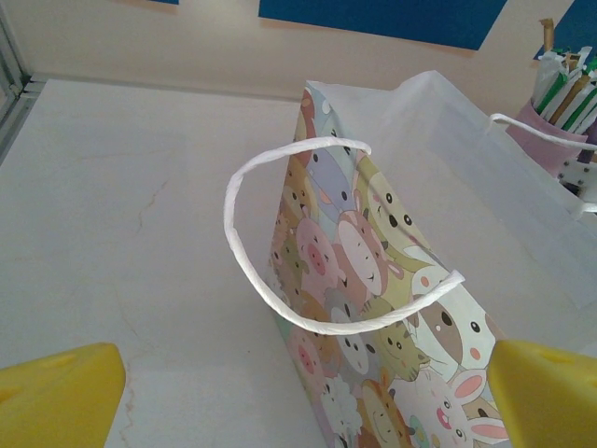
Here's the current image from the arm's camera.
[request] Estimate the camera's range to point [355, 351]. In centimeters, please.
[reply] 24.8 cm
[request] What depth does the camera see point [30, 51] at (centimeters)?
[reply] 59.5 cm
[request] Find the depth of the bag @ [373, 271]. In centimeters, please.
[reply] 20.6 cm
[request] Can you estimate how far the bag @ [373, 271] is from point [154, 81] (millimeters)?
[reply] 614 mm
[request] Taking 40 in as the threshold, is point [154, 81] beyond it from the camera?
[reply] No
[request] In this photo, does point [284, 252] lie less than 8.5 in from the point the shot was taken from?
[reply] No
